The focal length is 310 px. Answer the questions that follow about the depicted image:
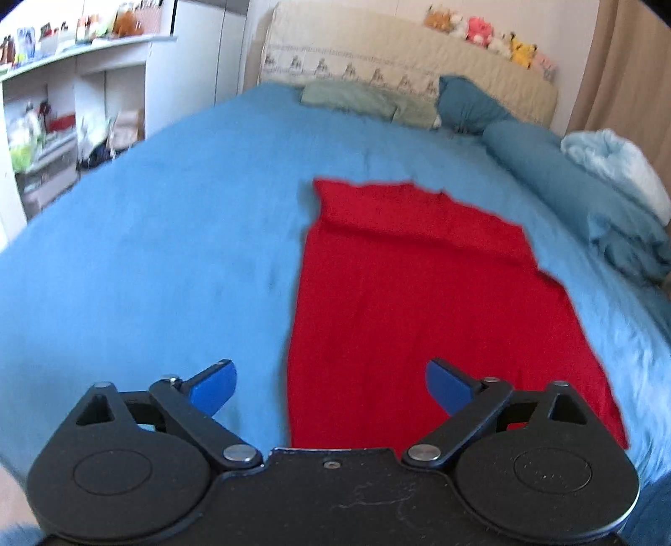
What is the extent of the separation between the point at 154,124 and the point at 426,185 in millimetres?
964

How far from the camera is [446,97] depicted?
53.24 inches

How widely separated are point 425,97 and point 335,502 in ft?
6.078

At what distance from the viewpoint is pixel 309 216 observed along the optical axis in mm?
473

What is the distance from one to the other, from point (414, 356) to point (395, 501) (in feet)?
0.864

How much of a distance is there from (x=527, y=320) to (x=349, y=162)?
0.530 meters

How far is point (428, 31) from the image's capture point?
122.1 centimetres

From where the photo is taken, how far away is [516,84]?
1.283 meters

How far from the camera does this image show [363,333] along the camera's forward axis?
31.3cm

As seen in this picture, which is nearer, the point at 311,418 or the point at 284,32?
the point at 311,418

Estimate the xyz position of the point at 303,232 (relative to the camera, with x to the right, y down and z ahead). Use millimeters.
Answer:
(-42, -85, 435)

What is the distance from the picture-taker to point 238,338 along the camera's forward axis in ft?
0.923

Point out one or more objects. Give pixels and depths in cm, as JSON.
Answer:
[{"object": "blue bedsheet", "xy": [159, 251], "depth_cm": 34.8}, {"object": "red garment", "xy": [427, 303], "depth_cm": 36.4}, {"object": "green pillow", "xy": [357, 98], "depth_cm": 121.2}]

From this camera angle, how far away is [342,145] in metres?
0.804

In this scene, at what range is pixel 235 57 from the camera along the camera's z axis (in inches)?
54.61

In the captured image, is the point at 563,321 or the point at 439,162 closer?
the point at 563,321

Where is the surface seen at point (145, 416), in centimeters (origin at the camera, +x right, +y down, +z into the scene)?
(-6.1, 4.0, 8.2)

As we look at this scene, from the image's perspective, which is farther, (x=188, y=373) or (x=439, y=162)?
(x=439, y=162)
